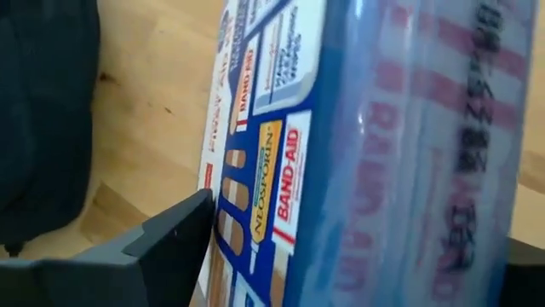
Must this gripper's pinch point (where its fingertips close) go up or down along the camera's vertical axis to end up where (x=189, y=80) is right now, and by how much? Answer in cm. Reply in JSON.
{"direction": "up", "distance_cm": 7.0}

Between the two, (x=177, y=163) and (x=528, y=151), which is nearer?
(x=528, y=151)

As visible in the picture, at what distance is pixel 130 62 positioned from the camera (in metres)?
0.204

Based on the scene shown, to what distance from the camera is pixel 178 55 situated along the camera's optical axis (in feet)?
0.637

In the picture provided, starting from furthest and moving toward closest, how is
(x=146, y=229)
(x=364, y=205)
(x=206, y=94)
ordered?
(x=206, y=94)
(x=146, y=229)
(x=364, y=205)

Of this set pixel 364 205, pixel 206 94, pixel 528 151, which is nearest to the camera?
pixel 364 205

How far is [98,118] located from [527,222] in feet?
0.910

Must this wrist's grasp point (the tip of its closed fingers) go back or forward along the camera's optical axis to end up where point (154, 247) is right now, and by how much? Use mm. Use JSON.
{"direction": "back", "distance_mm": 46}

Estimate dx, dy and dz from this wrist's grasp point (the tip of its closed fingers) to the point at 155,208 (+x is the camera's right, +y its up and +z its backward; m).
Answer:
(-0.092, -0.019, -0.082)

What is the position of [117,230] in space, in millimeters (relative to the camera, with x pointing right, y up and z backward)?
(-111, -55, -197)

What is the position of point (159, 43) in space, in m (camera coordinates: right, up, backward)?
(-0.081, 0.080, -0.198)

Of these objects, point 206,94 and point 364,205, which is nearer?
point 364,205

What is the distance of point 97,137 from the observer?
0.206 metres

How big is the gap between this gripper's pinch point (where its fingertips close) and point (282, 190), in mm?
54

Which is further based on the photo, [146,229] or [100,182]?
[100,182]

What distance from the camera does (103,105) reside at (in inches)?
8.14

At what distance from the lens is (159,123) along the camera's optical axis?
19.4cm

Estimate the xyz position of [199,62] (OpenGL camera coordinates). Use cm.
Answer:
(-5.0, 6.3, -19.0)

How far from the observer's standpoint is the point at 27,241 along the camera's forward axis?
0.704ft

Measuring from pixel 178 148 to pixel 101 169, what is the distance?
0.065 meters

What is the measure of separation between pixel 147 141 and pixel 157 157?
1.4cm

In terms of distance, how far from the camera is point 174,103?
0.193 meters

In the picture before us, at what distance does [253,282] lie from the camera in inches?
2.52

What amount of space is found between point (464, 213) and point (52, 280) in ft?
0.216

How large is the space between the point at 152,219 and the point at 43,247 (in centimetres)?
20.5

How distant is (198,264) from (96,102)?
0.179 meters

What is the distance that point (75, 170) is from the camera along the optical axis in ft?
0.650
